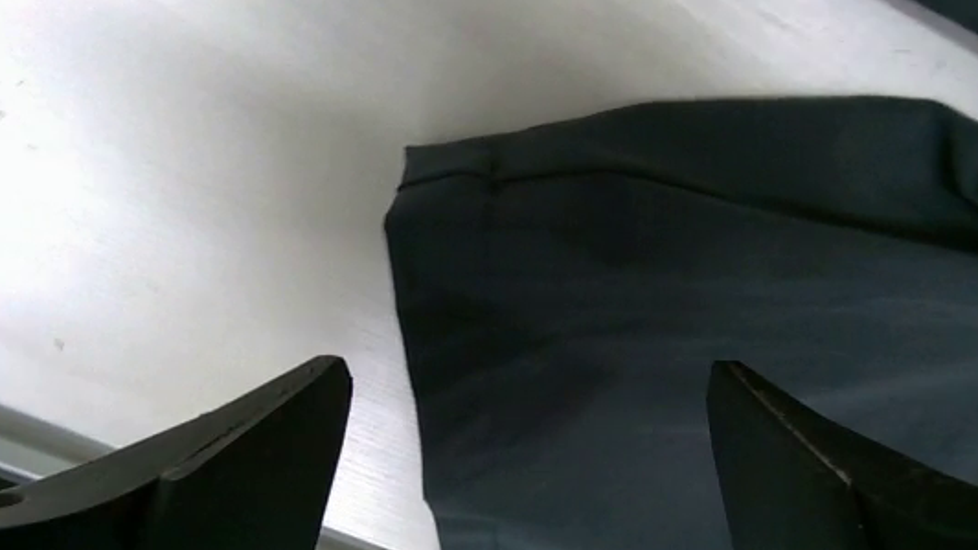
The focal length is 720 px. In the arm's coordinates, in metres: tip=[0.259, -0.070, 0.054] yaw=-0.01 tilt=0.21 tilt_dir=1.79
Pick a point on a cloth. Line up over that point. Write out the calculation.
Cloth: pixel (938, 286)
Going straight down, the gripper lands at: (538, 253)
Offset right in the image ~ 0.097 m
Offset up in the image ~ 0.000 m
Image right, in the arm's axes = (cos(yaw), sin(yaw)) = (cos(-0.01), sin(-0.01)) = (1.000, -0.010)
Image up, in the arm's axes = (-sin(yaw), cos(yaw)) = (0.010, 1.000)
Move = offset right * image right + offset up * image up = 0.097 * (1.000, -0.010) + 0.000 * (0.010, 1.000) = (0.097, -0.001) m
Target = tip + move = (0.259, -0.070) + (0.097, -0.001) = (0.356, -0.071) m
Distance to move = sqrt(0.097**2 + (-0.001)**2) = 0.097 m
Lined up to begin with (within 0.02 m)? 0.097 >= 0.02, so no
